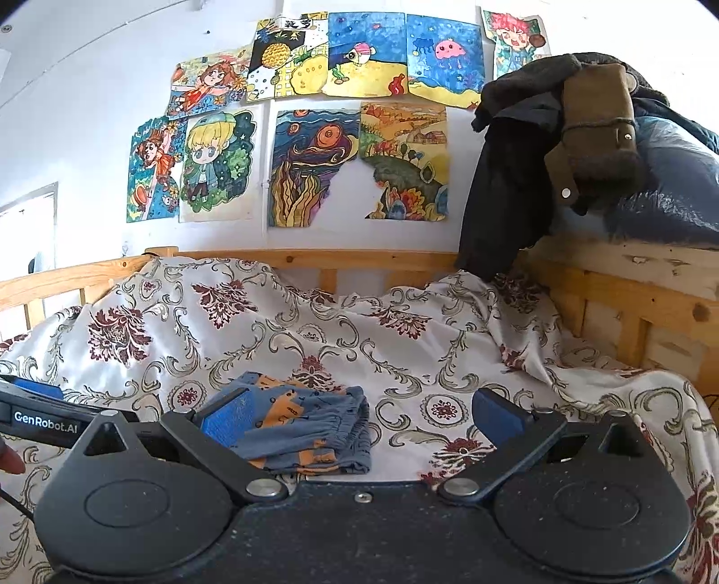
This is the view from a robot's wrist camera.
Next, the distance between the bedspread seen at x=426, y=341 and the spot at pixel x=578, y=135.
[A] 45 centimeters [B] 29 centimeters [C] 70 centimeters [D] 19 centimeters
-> [A] 45 centimeters
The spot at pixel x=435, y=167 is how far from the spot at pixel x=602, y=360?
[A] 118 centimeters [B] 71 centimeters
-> [B] 71 centimeters
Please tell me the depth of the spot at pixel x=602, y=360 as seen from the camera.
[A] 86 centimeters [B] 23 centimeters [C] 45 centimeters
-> [C] 45 centimeters
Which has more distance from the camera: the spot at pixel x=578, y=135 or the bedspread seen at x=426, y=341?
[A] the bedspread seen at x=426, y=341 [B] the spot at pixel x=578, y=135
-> [A] the bedspread seen at x=426, y=341
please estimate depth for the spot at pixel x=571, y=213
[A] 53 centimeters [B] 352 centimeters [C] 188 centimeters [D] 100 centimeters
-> [A] 53 centimeters
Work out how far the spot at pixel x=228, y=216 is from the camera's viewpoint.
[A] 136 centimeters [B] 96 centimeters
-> [B] 96 centimeters
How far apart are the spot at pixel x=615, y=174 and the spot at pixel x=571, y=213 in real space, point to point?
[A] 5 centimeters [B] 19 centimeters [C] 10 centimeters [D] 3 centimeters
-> [B] 19 centimeters
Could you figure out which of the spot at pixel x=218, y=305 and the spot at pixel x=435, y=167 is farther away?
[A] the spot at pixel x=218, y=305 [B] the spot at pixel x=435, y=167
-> [B] the spot at pixel x=435, y=167
